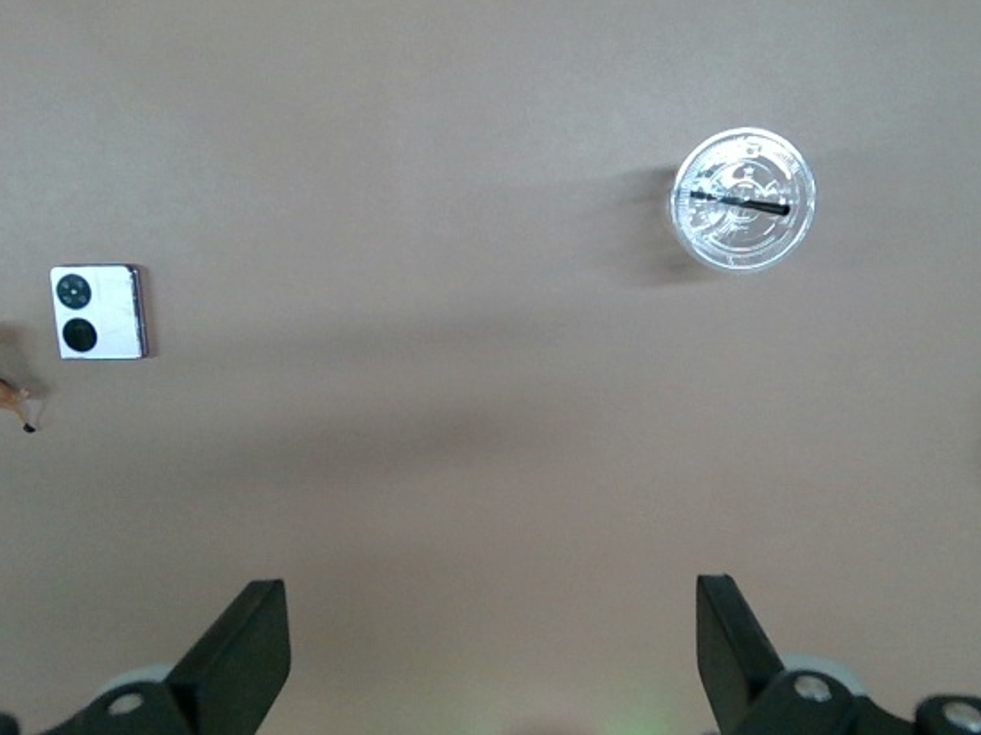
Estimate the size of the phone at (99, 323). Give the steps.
Actual size ≈ 8.6 cm
Opposite edges: (94, 264), (103, 359)
Size in the image = √((103 - 94)² + (359 - 264)²) = 95 px
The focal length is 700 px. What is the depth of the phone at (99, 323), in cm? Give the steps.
Depth = focal length × actual size / size in the image = 700 × 8.6 / 95 = 63.4 cm
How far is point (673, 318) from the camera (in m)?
0.63
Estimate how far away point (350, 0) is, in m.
0.58
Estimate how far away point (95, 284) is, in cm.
61.6
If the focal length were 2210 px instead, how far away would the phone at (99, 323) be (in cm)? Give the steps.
Depth = focal length × actual size / size in the image = 2210 × 8.6 / 95 = 200.1 cm
